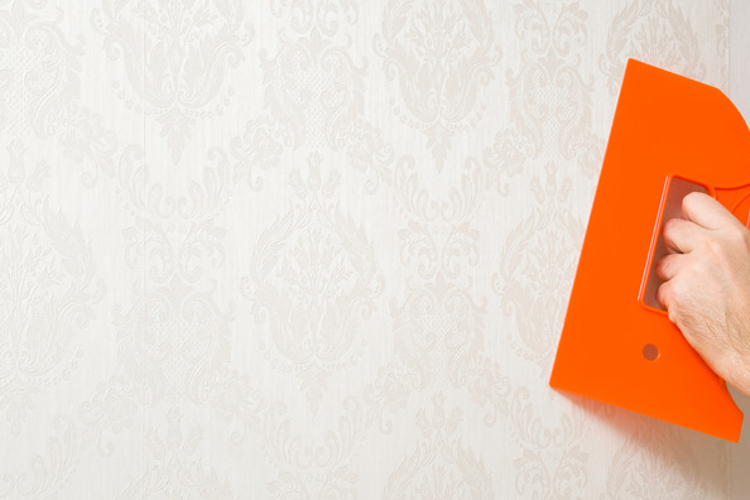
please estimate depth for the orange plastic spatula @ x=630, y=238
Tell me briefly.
26.8 in.
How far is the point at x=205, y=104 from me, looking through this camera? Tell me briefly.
It's about 24.1 in away.
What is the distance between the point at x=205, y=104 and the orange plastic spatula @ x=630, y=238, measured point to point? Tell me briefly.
10.6 in
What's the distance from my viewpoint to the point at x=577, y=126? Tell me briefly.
Roughly 27.4 in from the viewpoint.
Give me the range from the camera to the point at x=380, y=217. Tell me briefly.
Around 25.5 in.
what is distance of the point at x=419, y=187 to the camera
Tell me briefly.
The depth is 25.9 in.
